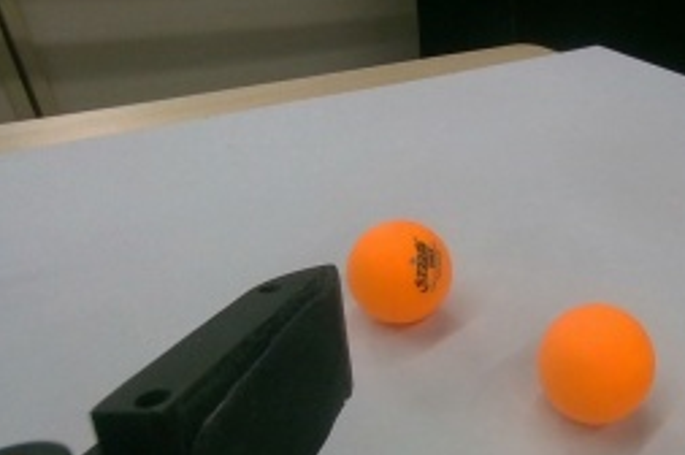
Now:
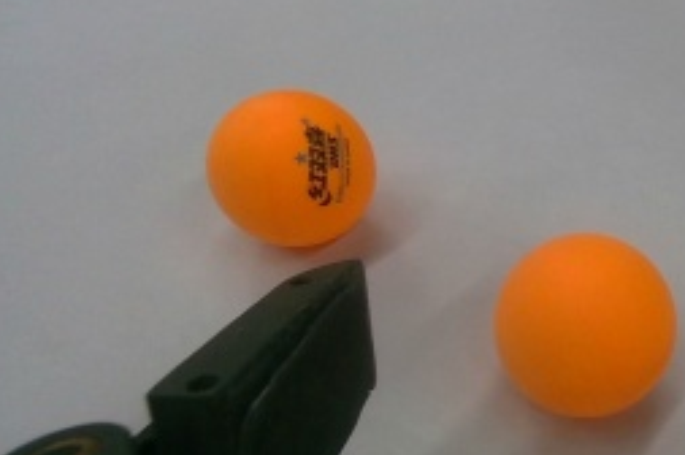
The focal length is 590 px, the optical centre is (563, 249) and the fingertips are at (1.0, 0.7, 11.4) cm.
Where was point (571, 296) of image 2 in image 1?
[587, 337]
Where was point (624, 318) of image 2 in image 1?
[620, 350]
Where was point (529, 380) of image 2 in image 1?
[559, 393]
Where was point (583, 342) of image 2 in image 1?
[594, 364]
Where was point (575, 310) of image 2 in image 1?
[589, 345]
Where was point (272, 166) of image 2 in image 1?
[392, 266]
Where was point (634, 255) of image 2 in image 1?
[627, 316]
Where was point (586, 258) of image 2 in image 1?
[596, 315]
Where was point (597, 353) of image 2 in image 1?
[603, 371]
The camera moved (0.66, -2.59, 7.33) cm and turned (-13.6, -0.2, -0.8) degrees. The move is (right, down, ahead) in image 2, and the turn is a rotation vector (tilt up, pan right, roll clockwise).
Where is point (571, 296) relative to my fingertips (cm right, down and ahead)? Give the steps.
Match in image 1: (587, 337)
Lens distortion: small
With the camera's turn undone = (587, 337) rotated by (13.6, 0.2, 0.8) degrees = (589, 197)
Shift in y = 197 − 296 = -99 px
Pixels from centre = 197 − 249 = -52 px
Depth = (focal length × move down − pixels from centre × move ahead) / shift = (590 × (-2.59) − (-52) × 7.33) / (-99) = (-1528.1 − (-381.16)) / (-99) = -1146.94 / (-99) = 11.6 cm
Right of the camera = (x − centre x) × depth / focal length = (571 − 563) × 11.6 / 590 = 0.2 cm
Down from the camera = (y − centre y) × depth / focal length = (296 − 249) × 11.6 / 590 = 0.9 cm
From the fingertips = (right, down, depth) − fingertips = (0.2, 0.9, 11.6) − (1.0, 0.7, 11.4) = (-0.8, 0.2, 0.2) cm
If I closed now, would that point be between the fingertips? yes
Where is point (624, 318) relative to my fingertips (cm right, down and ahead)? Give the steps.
Match in image 1: (620, 350)
Lens distortion: small
With the camera's turn undone = (620, 350) rotated by (13.6, 0.2, 0.8) degrees = (621, 210)
Shift in y = 210 − 318 = -108 px
Pixels from centre = 210 − 249 = -39 px
Depth = (focal length × move down − pixels from centre × move ahead) / shift = (590 × (-2.59) − (-39) × 7.33) / (-108) = (-1528.1 − (-285.87)) / (-108) = -1242.23 / (-108) = 11.5 cm
Right of the camera = (x − centre x) × depth / focal length = (624 − 563) × 11.5 / 590 = 1.2 cm
Down from the camera = (y − centre y) × depth / focal length = (318 − 249) × 11.5 / 590 = 1.3 cm
From the fingertips = (right, down, depth) − fingertips = (1.2, 1.3, 11.5) − (1.0, 0.7, 11.4) = (0.2, 0.6, 0.1) cm
If I closed now, would that point be between the fingertips? yes
